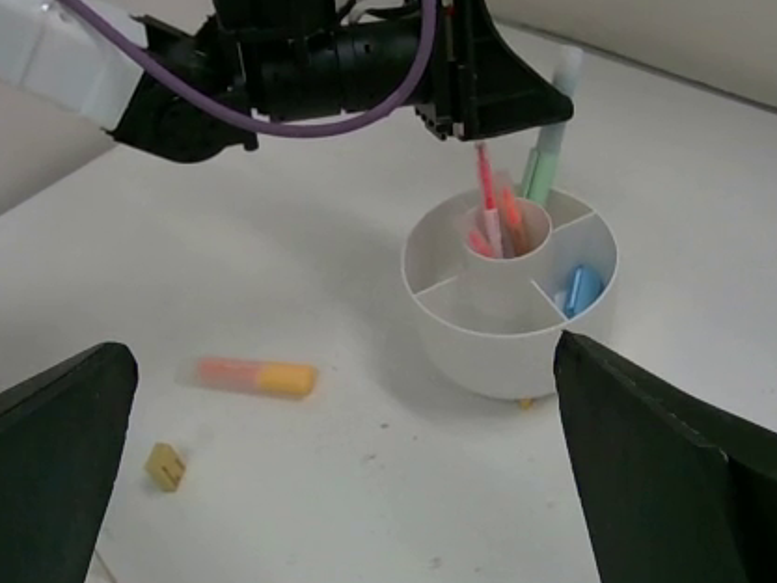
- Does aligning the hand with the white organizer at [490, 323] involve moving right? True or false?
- True
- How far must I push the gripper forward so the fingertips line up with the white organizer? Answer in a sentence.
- Counting only the direction the gripper points, the white organizer is ahead of the jaw tips by 21.4 centimeters.
